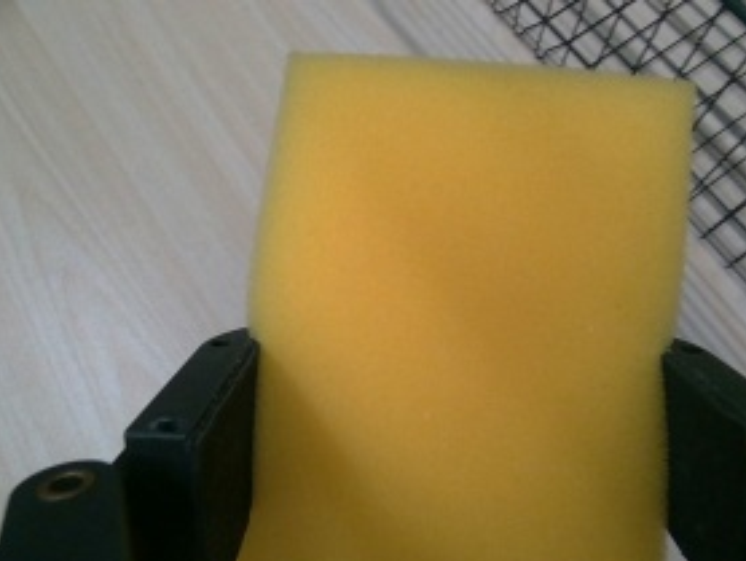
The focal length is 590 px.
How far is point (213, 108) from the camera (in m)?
0.230
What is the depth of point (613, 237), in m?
0.081
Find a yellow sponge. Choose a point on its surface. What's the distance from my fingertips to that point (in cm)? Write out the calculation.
Where the fingertips would meet: at (434, 355), depth ≈ 11.2 cm
Yellow sponge: at (473, 221), depth ≈ 8.2 cm
Forward = object depth - fingertip depth = 8.2 - 11.2 = -3.0 cm
Right of the fingertips ≈ 0.3 cm
Down from the fingertips ≈ -2.1 cm
Distance = √(forward² + right² + down²) = √((-3.0)² + 0.3² + (-2.1)²) = 3.7 cm
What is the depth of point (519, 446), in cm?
7.9
